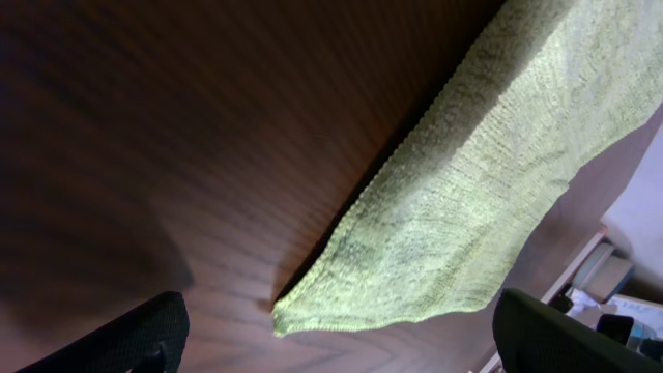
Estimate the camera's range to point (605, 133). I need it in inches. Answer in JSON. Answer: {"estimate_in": 12.6}
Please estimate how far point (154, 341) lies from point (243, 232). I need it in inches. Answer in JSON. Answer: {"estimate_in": 1.5}
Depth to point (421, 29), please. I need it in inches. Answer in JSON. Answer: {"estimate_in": 4.2}
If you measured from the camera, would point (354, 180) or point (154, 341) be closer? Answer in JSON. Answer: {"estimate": "point (154, 341)"}
